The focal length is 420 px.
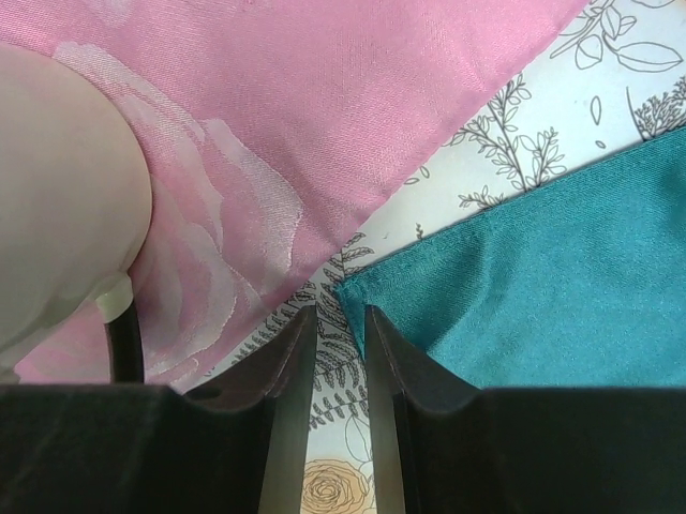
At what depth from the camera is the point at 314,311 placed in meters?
0.146

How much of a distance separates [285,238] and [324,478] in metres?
0.117

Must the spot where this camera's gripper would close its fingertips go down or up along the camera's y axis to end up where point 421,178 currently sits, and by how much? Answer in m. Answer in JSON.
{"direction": "up", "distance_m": 0.048}

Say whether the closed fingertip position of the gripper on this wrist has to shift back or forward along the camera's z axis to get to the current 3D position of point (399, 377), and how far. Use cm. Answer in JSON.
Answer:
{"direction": "back", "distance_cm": 6.5}

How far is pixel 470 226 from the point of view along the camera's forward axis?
148mm

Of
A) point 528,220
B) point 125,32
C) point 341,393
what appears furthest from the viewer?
point 341,393

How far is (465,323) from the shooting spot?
0.528ft

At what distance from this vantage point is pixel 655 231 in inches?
5.85

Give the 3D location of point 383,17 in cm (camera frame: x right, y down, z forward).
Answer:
(1.1, -6.9, 11.8)

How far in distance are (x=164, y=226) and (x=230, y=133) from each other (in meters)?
0.039

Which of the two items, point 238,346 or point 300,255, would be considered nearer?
point 300,255

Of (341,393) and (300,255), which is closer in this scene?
(300,255)

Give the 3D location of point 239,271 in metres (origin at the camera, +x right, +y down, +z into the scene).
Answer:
(-0.035, 0.003, 0.142)

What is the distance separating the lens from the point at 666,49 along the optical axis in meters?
0.130

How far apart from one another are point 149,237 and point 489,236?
118mm

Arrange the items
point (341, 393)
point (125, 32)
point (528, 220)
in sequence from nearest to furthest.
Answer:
point (125, 32)
point (528, 220)
point (341, 393)

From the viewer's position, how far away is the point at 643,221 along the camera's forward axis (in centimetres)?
14.7

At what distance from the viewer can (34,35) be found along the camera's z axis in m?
0.127

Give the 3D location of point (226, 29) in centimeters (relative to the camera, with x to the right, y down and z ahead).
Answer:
(-3.4, -6.8, 12.2)

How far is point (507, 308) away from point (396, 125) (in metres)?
0.081

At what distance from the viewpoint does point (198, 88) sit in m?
0.128

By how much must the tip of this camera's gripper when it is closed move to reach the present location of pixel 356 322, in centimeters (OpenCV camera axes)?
(0.6, 0.4, 1.2)

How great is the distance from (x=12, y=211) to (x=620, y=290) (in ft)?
0.603

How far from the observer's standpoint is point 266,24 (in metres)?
0.121

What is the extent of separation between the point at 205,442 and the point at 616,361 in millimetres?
175

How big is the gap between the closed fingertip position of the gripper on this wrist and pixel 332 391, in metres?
0.042

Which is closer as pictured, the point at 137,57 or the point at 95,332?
the point at 137,57
